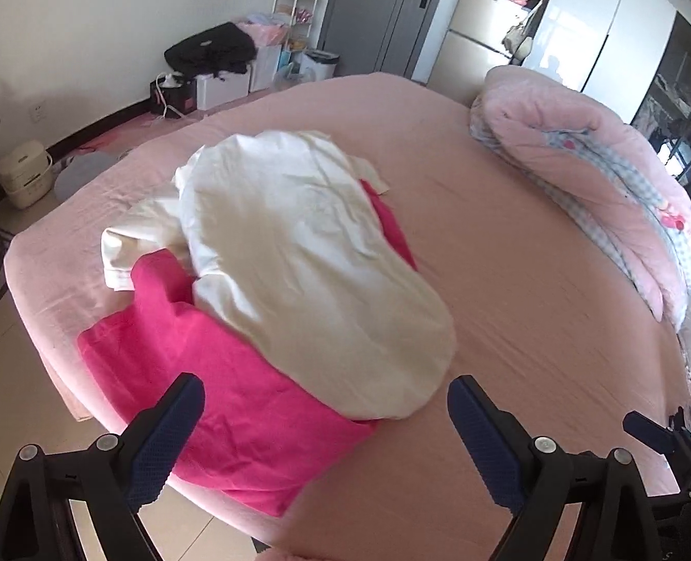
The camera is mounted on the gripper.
1. Estimate the distance that separates the surface at (435,87) and the surface at (410,201). Answer in cm. Return JSON.
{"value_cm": 180.6}
2. Looking from the camera, how much further away is the surface at (410,201) than the surface at (274,535)? Answer in cm. Return JSON.
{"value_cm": 32.6}
3. For the surface at (545,432) and the surface at (225,395), which is farther from the camera? Return JSON.
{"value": "surface at (545,432)"}
4. What's the 3D distance the surface at (274,535) to the surface at (225,395)? Answer in cm. Return JSON.
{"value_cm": 11.8}
5. For this image, is the camera closer to the surface at (435,87) or not, when compared with the surface at (216,188)? Return JSON.
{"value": false}
